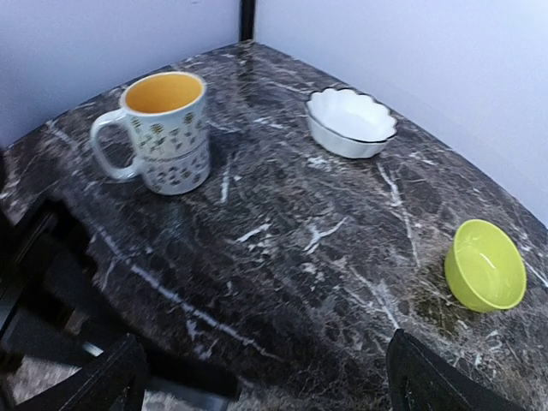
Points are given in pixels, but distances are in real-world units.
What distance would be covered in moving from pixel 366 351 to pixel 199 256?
19.0 cm

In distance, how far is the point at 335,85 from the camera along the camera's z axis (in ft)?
1.773

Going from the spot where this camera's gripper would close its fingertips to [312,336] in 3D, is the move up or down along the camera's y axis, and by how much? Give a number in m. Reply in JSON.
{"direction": "down", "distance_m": 0.068}

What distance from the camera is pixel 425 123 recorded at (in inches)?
19.71

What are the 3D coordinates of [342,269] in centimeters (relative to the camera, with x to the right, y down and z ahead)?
(8.0, 6.6, 29.6)

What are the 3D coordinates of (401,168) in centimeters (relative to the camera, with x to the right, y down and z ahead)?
(20.1, -5.7, 40.5)

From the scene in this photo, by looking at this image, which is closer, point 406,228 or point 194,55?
point 406,228

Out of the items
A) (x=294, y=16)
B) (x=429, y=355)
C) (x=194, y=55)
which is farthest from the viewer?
(x=194, y=55)

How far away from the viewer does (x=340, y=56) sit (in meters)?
0.557

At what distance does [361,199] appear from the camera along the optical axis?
358 mm

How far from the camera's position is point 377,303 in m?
0.274

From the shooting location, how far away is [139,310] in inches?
9.86

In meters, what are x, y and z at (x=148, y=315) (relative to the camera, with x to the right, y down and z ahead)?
(-0.111, 0.103, 0.249)

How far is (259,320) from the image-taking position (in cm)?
25.7

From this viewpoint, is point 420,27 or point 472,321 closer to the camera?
point 472,321

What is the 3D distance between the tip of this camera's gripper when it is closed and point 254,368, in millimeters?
162

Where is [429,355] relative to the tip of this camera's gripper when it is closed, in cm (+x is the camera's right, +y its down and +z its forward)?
(4.9, -0.6, -2.1)

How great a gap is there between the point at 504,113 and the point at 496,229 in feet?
0.794

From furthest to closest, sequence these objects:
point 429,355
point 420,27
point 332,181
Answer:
1. point 420,27
2. point 332,181
3. point 429,355

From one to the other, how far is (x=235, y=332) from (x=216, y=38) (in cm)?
68.3

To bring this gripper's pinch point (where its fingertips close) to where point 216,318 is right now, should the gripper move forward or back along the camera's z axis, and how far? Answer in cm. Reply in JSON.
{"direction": "forward", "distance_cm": 16.1}

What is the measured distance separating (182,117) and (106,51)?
39.6cm

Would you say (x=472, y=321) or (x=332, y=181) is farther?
(x=332, y=181)

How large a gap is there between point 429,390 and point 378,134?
1.329ft

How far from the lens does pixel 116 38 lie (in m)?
0.468

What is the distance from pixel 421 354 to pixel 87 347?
0.127 m

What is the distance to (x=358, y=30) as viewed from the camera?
1.615 ft
